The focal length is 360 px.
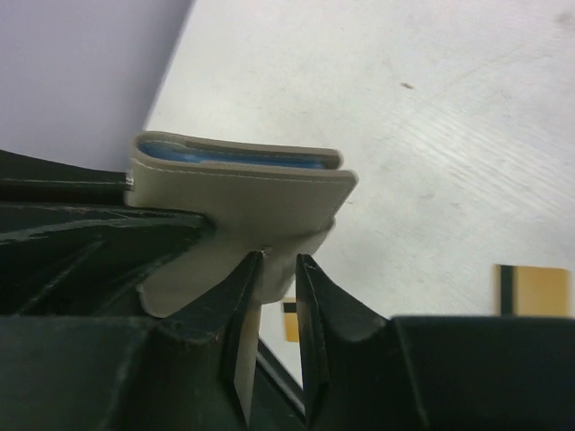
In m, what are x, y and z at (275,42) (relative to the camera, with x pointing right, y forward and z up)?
(-0.013, 0.454, 0.222)

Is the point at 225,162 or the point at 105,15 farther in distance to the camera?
the point at 105,15

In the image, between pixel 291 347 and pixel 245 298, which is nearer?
pixel 245 298

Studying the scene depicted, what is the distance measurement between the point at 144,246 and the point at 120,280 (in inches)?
0.89

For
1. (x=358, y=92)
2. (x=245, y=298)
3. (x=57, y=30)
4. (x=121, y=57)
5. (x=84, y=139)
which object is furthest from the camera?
(x=84, y=139)

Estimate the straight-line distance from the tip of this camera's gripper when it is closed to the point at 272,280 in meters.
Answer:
0.030

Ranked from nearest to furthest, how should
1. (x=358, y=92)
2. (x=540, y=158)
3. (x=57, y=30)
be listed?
1. (x=540, y=158)
2. (x=358, y=92)
3. (x=57, y=30)

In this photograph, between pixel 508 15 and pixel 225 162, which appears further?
pixel 508 15

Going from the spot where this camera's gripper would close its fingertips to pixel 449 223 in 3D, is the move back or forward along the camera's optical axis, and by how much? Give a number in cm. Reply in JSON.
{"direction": "forward", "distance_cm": 17.8}

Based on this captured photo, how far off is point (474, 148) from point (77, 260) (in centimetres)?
31.9

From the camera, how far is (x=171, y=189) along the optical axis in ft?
0.381

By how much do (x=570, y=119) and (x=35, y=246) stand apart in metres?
0.357

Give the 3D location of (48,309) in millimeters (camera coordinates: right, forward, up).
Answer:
(-90, 134, -36)

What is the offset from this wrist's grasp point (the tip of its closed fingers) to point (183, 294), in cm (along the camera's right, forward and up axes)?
(-4.7, 2.2, -2.1)

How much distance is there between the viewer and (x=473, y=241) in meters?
0.315

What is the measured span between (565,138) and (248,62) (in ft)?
1.219

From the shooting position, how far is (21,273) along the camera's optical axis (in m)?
0.122

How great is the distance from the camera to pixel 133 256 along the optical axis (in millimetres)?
133

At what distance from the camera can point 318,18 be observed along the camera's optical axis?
41.7 centimetres

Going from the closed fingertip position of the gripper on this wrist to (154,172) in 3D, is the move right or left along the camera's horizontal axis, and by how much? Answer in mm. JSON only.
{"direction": "left", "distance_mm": 37}

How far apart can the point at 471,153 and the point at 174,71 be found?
0.472 meters

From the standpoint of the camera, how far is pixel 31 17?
0.481 m

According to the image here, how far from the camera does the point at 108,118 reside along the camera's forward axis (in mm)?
629

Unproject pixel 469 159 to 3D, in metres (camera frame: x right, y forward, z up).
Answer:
(0.166, 0.318, 0.050)

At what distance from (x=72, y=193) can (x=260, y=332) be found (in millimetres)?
379

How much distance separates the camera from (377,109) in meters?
0.371

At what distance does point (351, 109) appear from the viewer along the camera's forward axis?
38.9 centimetres
